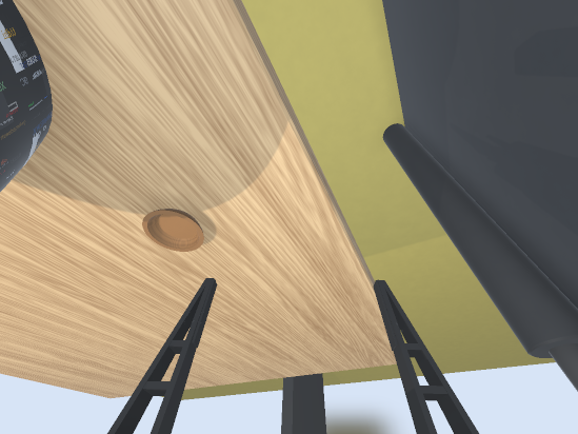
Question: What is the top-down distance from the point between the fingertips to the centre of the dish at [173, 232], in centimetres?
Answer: roughly 12 centimetres

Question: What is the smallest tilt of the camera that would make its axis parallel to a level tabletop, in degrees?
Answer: roughly 48°

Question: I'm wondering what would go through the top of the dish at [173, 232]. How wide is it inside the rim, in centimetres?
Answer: roughly 4 centimetres

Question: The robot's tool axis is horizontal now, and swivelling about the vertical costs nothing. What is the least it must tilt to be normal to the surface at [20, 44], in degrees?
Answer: roughly 17°

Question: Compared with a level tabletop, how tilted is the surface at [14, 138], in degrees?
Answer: roughly 76°

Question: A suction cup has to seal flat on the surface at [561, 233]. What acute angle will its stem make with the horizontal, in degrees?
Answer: roughly 0°

